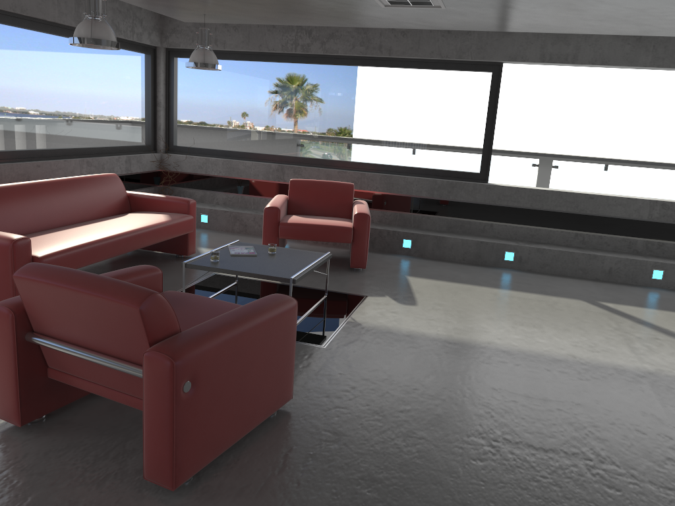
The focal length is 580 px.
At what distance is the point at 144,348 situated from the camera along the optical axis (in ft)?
8.30

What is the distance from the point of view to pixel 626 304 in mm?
5976

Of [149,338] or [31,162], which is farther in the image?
[31,162]

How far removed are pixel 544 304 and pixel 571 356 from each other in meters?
1.36

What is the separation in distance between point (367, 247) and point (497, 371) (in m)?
2.65

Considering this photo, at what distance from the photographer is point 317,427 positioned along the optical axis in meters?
3.20

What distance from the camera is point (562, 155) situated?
9.19 meters

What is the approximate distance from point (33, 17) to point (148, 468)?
5488mm

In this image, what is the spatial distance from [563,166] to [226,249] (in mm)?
6350

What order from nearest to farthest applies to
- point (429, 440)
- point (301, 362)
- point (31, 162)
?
point (429, 440), point (301, 362), point (31, 162)

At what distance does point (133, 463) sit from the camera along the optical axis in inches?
109

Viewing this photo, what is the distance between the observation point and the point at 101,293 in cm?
251

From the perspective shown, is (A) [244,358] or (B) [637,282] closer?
(A) [244,358]

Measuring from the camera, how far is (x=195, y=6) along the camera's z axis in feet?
19.3

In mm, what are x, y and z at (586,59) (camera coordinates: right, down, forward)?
(2912, -2264, 6842)

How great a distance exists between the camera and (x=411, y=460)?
294 centimetres

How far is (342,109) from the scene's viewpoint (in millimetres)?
7944

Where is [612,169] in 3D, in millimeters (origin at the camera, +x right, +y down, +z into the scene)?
(4343, -1316, 9225)

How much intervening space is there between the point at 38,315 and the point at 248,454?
1.22 metres

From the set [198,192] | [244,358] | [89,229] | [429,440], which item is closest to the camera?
[244,358]

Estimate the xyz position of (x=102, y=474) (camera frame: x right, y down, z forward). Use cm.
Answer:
(-107, 101, 267)

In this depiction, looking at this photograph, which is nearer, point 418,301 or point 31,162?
point 418,301

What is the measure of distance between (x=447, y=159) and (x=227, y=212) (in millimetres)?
3071
